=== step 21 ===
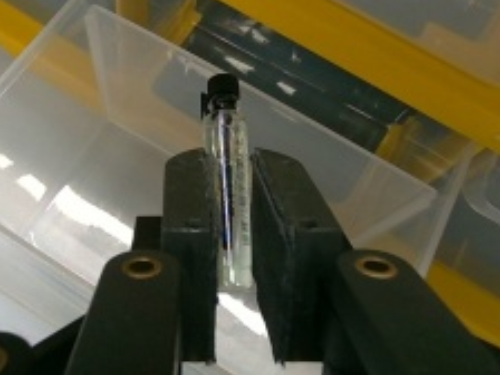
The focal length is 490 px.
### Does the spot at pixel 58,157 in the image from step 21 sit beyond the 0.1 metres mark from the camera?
yes

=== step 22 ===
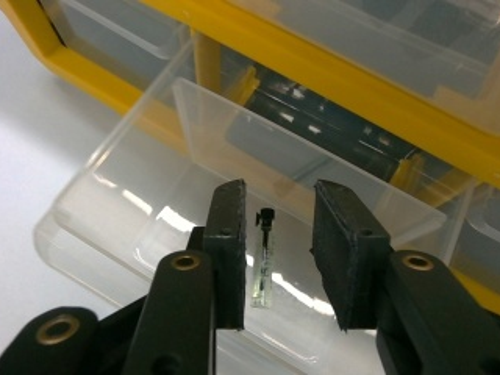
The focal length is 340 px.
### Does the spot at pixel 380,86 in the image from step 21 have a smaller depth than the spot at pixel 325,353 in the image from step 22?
yes

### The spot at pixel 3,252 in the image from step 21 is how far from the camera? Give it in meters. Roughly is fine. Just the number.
0.11

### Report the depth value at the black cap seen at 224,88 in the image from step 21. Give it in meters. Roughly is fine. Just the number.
0.10

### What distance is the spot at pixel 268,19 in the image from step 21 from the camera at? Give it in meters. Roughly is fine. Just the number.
0.13

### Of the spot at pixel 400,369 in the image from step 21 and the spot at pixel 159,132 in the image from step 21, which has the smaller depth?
spot at pixel 400,369 in the image from step 21

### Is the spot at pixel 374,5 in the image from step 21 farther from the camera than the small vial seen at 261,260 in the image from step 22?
no

